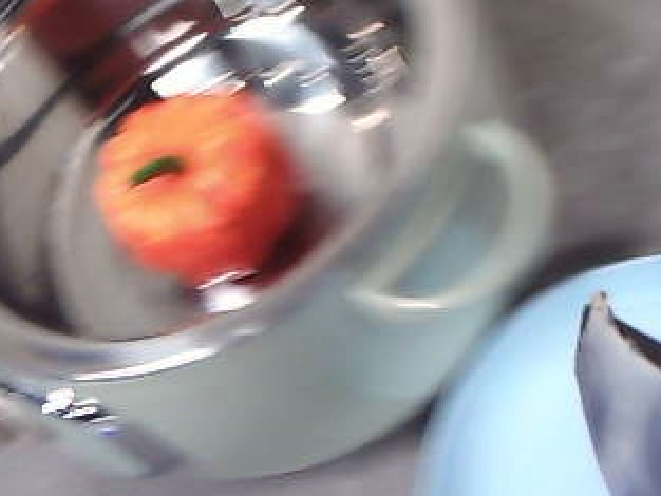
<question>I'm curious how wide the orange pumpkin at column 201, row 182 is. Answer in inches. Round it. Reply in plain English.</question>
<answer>3 inches or so.</answer>
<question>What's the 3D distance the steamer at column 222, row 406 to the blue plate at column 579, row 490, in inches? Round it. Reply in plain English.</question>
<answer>Straight line: 6 inches.</answer>
